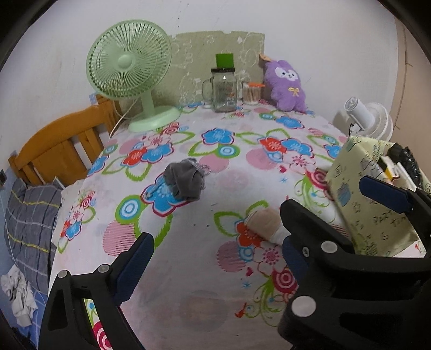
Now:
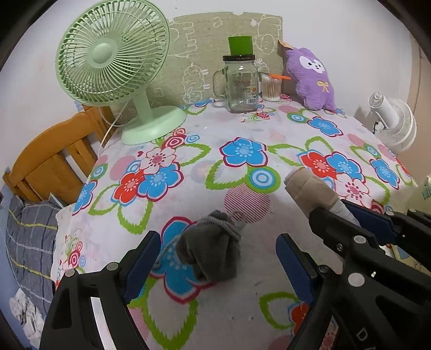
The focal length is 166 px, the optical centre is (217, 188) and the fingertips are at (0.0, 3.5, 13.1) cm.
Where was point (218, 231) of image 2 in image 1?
[189, 165]
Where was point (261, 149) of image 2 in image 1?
[231, 134]
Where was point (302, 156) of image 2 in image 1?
[261, 139]
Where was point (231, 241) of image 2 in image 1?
[197, 173]
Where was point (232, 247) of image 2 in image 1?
[197, 177]
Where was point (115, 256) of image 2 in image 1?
[120, 195]
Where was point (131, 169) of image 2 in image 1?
[136, 147]
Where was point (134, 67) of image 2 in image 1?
[145, 74]
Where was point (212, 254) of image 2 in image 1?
[183, 175]
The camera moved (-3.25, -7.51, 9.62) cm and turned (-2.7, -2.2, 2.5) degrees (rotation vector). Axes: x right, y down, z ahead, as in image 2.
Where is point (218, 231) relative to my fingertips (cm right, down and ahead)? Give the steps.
Same point in image 1: (189, 165)
Lens distortion: small
Corrected for the turn = (189, 165) rotated by (2.7, 2.2, -2.5) degrees = (194, 158)
Parallax in y = 158 - 231 = -73 px
Pixels from centre = 158 - 188 = -30 px
Depth = (focal length × move down - pixels from centre × move ahead) / parallax = (166 × (-7.51) - (-30) × 9.62) / (-73) = (-1246.66 - (-288.6)) / (-73) = -958.06 / (-73) = 13.1 cm
Right of the camera ≈ 0.1 cm
Down from the camera ≈ 3.6 cm
From the fingertips = (right, down, depth) - fingertips = (0.1, 3.6, 13.1) - (0.0, 3.5, 13.1) = (0.1, 0.1, 0.0) cm
Is that point where the fingertips would close? yes
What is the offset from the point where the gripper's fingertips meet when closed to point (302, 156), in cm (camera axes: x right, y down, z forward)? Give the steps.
Same point in image 1: (261, 139)
Lens distortion: too large to triangulate
Estimated depth ≈ 23.7 cm
Right of the camera ≈ 13.7 cm
Down from the camera ≈ -5.1 cm
From the fingertips = (right, down, depth) - fingertips = (13.7, -5.1, 23.7) - (0.0, 3.5, 13.1) = (13.7, -8.6, 10.6) cm
Is that point where the fingertips would close? no
